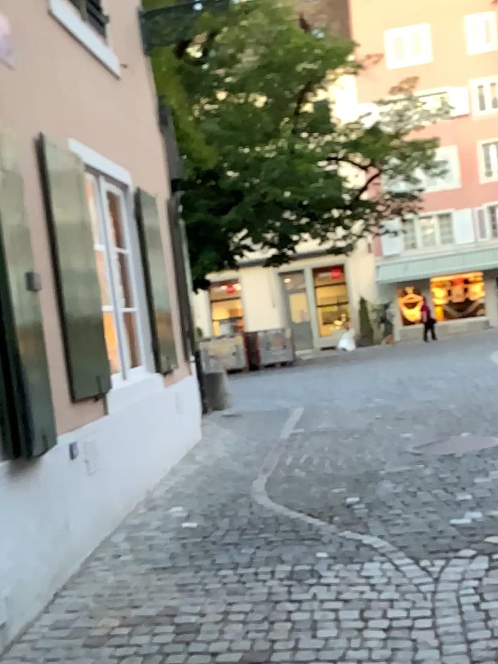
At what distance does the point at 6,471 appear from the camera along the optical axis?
4220mm

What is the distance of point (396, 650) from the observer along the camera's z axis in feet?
11.4

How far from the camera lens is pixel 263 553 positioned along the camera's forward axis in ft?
16.2

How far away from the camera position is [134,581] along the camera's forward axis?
15.3ft

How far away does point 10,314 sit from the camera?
434cm

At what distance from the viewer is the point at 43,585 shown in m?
4.51
